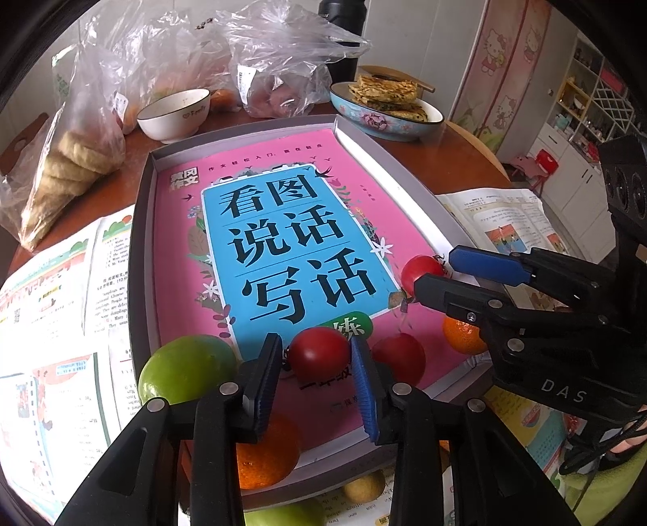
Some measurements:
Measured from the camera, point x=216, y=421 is 6.1 cm away.
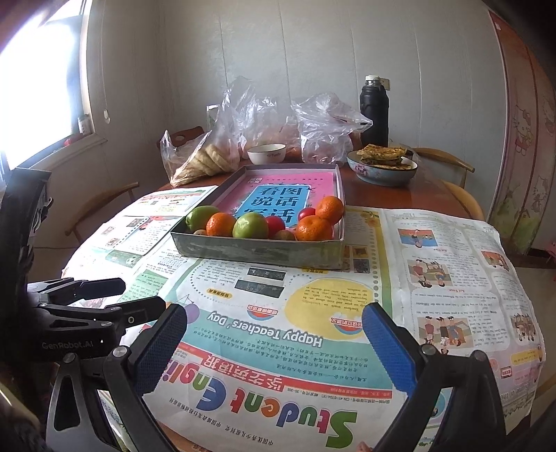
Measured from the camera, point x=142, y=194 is 111.8 cm away.
